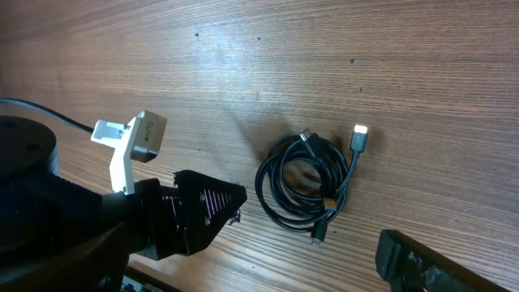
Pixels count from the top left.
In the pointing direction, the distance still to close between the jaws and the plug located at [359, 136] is 7.3 in.
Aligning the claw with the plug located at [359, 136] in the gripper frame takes 4.2 in to the right and 1.4 in down.
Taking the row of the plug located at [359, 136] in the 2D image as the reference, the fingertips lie below it.
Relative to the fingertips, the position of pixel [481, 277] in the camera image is lower.
